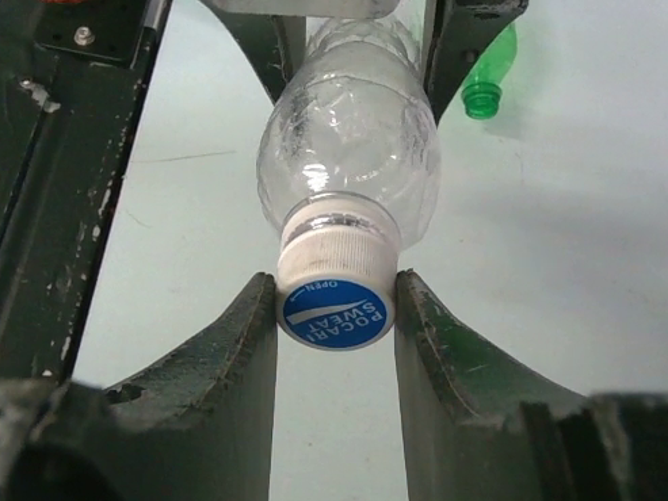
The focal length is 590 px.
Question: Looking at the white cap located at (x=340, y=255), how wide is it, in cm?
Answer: 2.8 cm

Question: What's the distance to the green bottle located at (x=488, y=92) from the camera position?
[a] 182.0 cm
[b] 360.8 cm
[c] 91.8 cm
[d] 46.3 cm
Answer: d

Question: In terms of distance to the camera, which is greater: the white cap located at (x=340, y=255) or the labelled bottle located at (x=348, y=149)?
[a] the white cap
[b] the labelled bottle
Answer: b

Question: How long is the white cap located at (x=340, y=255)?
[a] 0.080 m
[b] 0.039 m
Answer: b

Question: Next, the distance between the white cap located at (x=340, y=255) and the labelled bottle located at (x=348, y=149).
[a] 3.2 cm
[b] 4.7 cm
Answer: b

